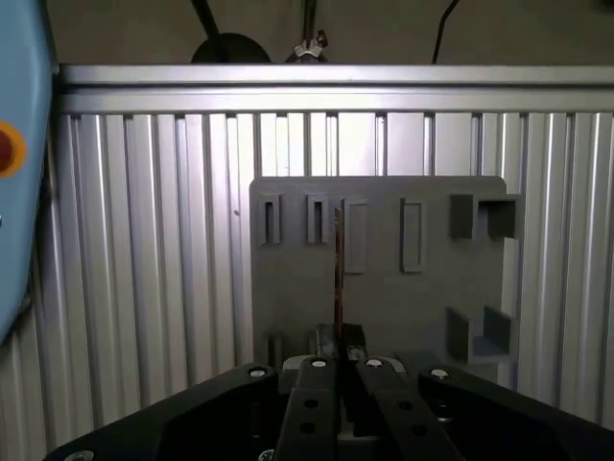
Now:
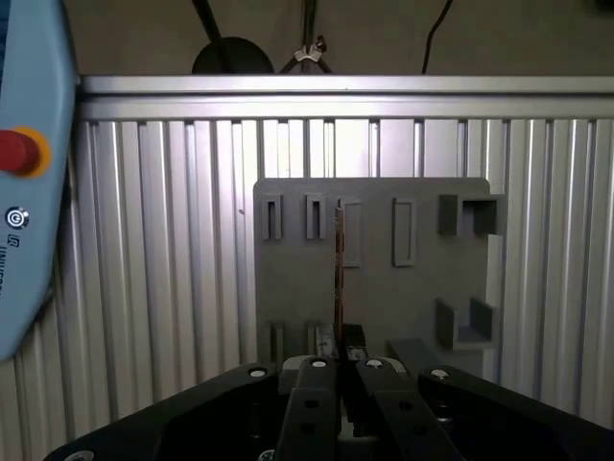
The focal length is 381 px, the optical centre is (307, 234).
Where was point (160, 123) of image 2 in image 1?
[148, 117]
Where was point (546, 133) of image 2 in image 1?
[566, 129]
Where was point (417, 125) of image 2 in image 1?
[427, 119]
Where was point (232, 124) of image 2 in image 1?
[227, 118]
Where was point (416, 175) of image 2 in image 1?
[426, 173]
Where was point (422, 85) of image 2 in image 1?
[433, 76]
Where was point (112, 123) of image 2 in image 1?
[96, 116]
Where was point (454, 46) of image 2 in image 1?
[458, 43]
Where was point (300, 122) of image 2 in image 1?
[301, 116]
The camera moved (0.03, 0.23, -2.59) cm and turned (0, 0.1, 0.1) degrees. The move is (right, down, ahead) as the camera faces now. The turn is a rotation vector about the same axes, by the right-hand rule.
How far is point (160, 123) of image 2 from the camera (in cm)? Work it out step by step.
In image 1: (148, 117)
Lens distortion: small
Corrected for the turn = (148, 117) rotated by (0, -0.1, -0.1) degrees = (147, 117)
Parallax in x = 147 - 160 = -13 px
Pixels from centre = 147 - 307 = -160 px
Depth = (focal length * move right - pixels from centre * move ahead) / parallax = (381 * 0.03 - (-160) * (-2.59)) / (-13) = (11.43 - 414.4) / (-13) = -402.97 / (-13) = 31.0 cm
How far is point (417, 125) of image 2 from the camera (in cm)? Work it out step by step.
In image 1: (427, 119)
Lens distortion: small
Corrected for the turn = (427, 119) rotated by (0, -0.1, -0.1) degrees = (426, 119)
Parallax in x = 426 - 417 = 9 px, too small to triangulate
Depth by eye: about 33.2 cm
